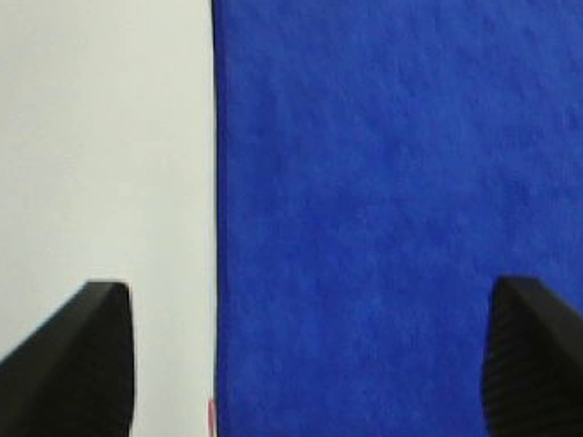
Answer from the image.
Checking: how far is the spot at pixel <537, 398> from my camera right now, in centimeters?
~10.3 cm.
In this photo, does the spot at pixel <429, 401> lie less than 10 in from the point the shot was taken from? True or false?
False.
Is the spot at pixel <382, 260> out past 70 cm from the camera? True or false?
False.
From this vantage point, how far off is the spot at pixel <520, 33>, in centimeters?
~54.1 cm.
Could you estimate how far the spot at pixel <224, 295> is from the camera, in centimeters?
~38.2 cm.
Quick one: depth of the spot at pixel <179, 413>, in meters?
~0.356 m.
